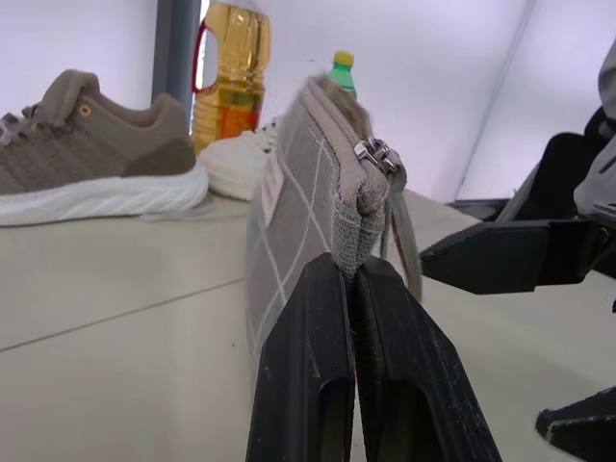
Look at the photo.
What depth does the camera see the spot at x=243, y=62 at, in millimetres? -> 468 millimetres.
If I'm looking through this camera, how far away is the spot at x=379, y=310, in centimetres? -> 7.1 centimetres.
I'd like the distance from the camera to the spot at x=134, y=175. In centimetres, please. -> 33.2 centimetres.
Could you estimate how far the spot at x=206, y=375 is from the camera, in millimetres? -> 206 millimetres.
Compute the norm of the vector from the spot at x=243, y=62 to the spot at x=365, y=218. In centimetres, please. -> 44.5 centimetres.
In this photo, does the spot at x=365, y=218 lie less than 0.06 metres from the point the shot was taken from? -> Nope.
